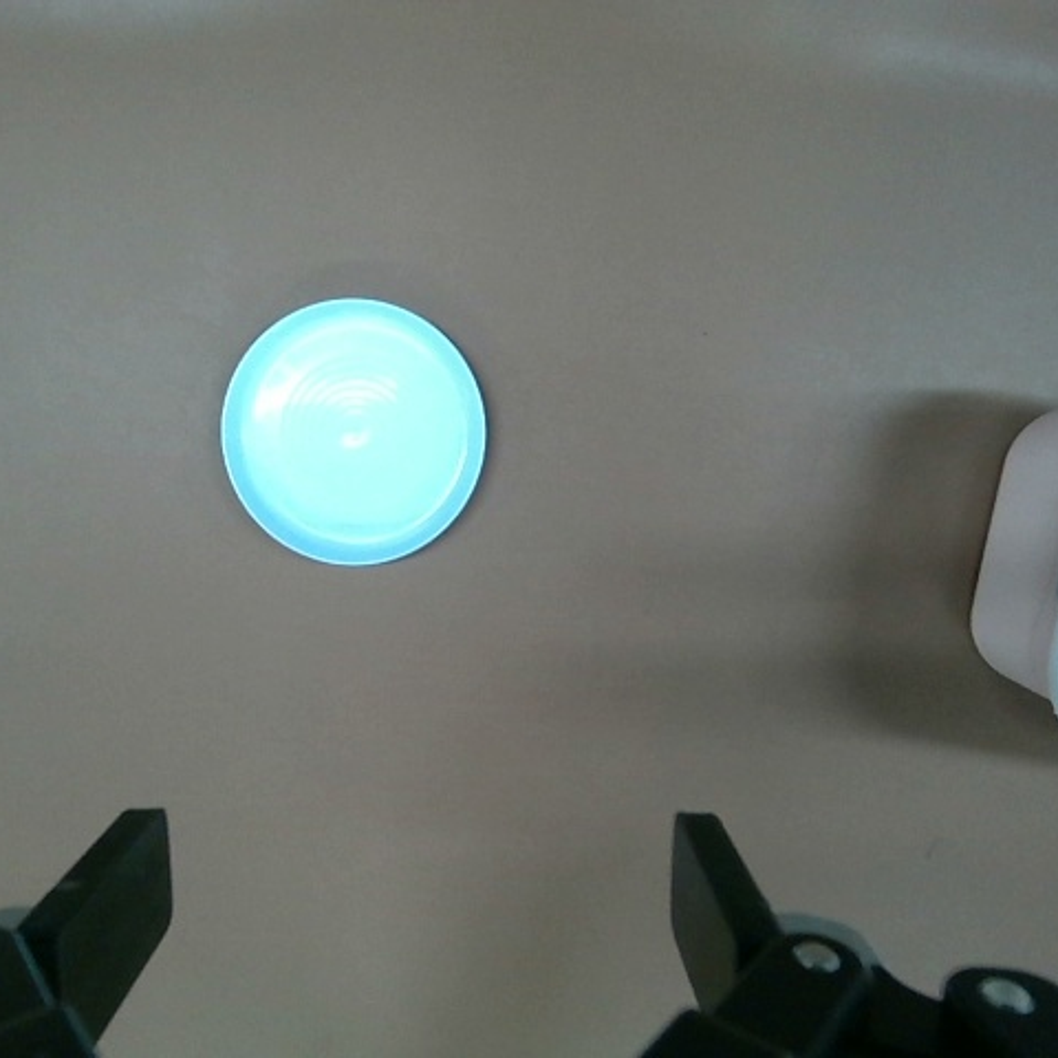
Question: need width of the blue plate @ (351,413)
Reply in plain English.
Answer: Somewhere near 183 millimetres.

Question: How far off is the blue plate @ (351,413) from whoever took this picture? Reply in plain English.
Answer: 607 millimetres from the camera.

